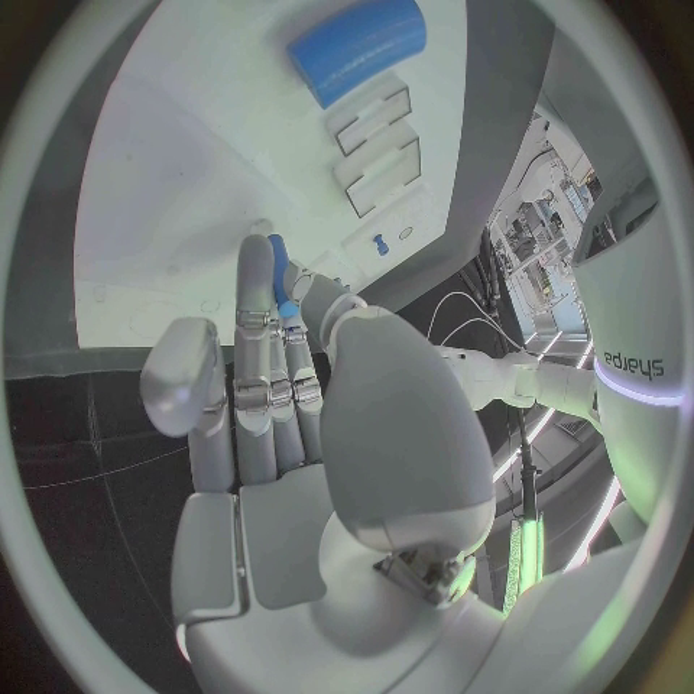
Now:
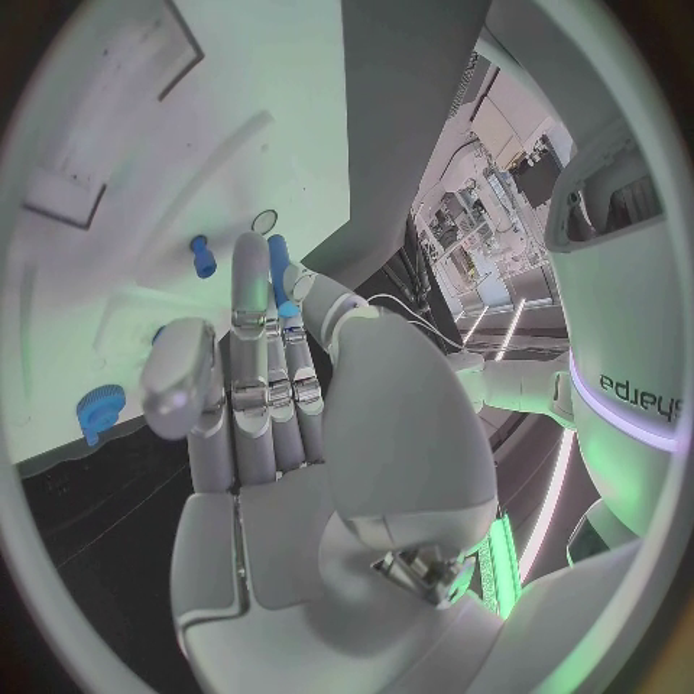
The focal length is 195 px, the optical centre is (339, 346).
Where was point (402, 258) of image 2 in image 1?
[477, 265]
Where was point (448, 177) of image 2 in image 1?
[525, 186]
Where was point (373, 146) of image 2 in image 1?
[462, 191]
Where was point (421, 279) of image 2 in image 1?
[492, 287]
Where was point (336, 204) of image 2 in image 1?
[436, 223]
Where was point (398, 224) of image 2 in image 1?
[476, 235]
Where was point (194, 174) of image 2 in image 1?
[386, 204]
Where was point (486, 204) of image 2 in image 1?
[564, 218]
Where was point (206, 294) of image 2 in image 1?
[359, 264]
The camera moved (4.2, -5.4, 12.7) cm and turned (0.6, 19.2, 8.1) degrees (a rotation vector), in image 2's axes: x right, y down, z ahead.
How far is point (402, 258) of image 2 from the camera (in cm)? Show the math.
Match in image 1: (477, 265)
Lens distortion: too large to triangulate
Depth ≈ 72.6 cm
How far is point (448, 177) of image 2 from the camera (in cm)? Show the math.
Match in image 1: (525, 186)
Lens distortion: too large to triangulate
Depth ≈ 189.8 cm
